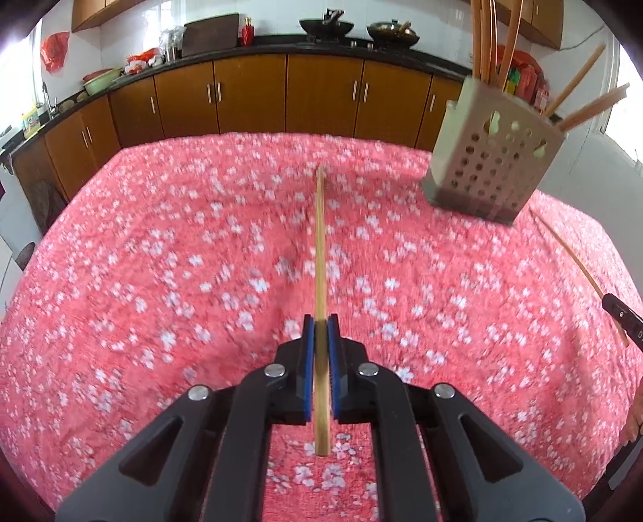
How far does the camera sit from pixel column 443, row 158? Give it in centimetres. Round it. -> 21
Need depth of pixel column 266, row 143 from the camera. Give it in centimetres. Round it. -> 29
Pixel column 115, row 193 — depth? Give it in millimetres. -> 217
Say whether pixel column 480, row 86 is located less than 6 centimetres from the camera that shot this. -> nope
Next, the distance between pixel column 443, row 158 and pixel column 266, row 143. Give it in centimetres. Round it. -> 22
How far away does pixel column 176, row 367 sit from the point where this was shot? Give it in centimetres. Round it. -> 12
